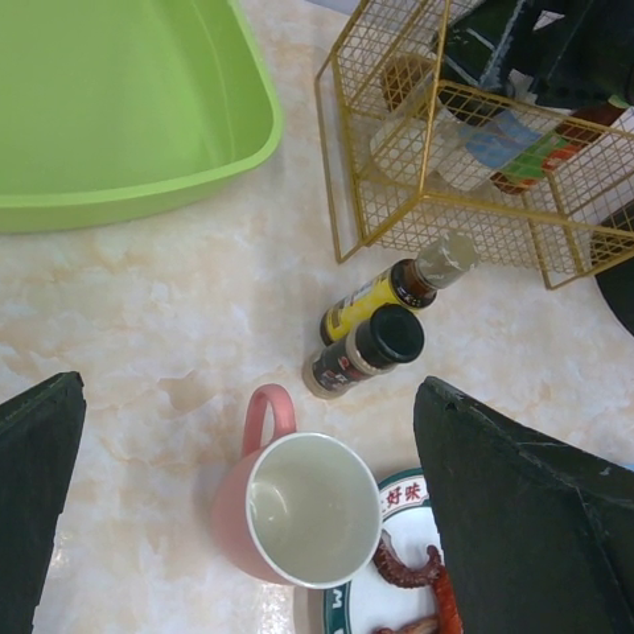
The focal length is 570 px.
**Question:** Operator check: the yellow-capped bottle at pixel (407,284) left or right of TCP?
**Answer:** Right!

**Question:** What's the along-axis gap between the gripper tips and the yellow-capped bottle at pixel (407,284) in inches?
**Answer:** Approx. 7.0 inches.

**Question:** distance from fingertips to the mug at pixel (297,509) in inches?
**Answer:** Around 10.1 inches to the mug at pixel (297,509).

